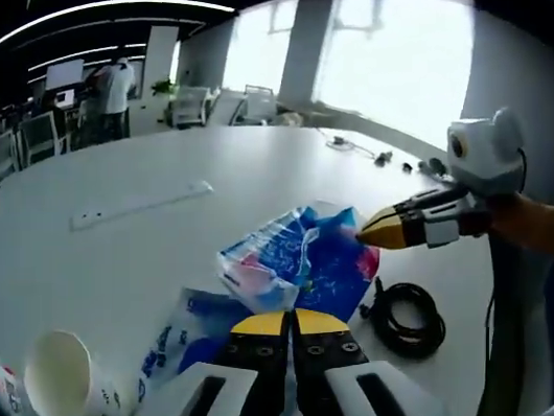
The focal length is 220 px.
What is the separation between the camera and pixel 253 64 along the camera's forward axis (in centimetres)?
311.7

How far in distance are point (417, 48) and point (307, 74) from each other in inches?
54.49

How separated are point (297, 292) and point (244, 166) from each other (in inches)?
18.89

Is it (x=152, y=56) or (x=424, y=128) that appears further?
(x=152, y=56)

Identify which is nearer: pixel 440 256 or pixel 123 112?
pixel 440 256

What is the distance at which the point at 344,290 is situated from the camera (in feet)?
0.507

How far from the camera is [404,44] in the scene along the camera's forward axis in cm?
150.4

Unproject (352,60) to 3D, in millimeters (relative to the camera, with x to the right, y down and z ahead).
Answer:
(846, -1695, 1996)

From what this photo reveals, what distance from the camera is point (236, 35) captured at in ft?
10.531

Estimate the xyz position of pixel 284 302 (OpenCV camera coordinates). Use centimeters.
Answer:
(0.5, 5.7, 12.4)

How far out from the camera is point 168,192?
40.3cm

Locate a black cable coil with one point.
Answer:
(407, 317)

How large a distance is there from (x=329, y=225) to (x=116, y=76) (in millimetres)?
2733

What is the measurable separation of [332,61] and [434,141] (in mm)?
1500

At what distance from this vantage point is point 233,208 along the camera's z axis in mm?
390

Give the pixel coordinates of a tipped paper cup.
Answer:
(69,383)

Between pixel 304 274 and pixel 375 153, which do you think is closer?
pixel 304 274

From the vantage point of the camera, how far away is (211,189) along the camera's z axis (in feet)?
1.439

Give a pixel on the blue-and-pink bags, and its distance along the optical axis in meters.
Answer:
[299,262], 0.157 meters

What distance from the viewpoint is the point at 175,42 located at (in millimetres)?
3745

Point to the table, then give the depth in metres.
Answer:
(116, 262), 0.229 metres

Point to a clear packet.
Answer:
[179,341]
